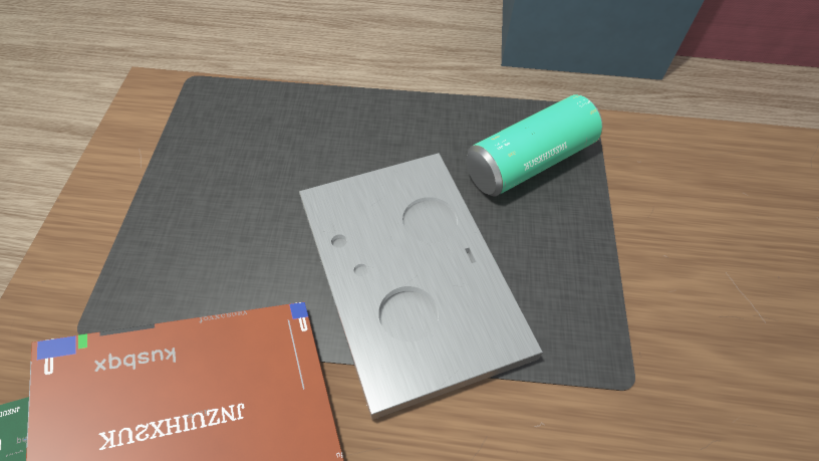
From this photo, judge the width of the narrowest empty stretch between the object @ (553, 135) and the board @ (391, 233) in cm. 1.9 cm
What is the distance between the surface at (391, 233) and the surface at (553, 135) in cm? 17.9 cm
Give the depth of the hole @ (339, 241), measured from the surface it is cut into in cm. 0.6 cm
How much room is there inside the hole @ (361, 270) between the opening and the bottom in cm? 0.4 cm
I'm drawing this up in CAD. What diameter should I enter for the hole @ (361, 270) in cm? 1.2 cm
